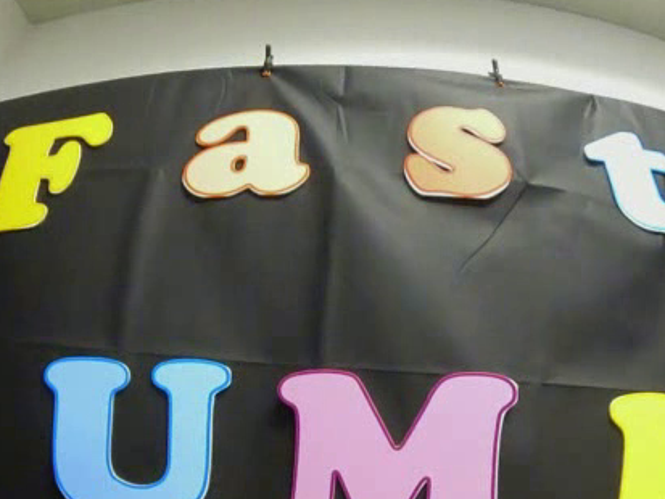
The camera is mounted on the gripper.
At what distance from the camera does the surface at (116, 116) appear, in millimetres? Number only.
1032
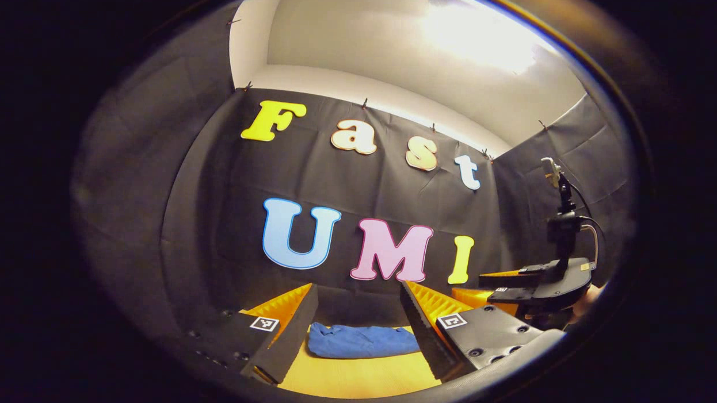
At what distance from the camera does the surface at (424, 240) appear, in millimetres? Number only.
772
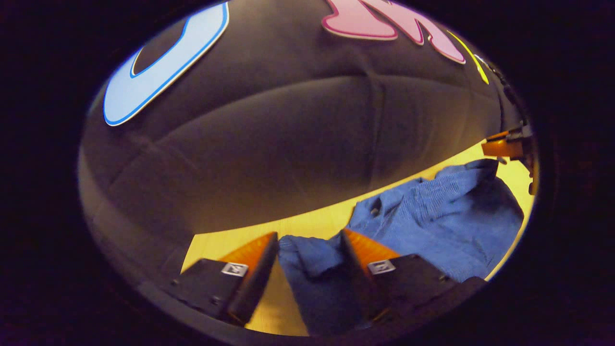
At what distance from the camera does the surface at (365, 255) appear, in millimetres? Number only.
90
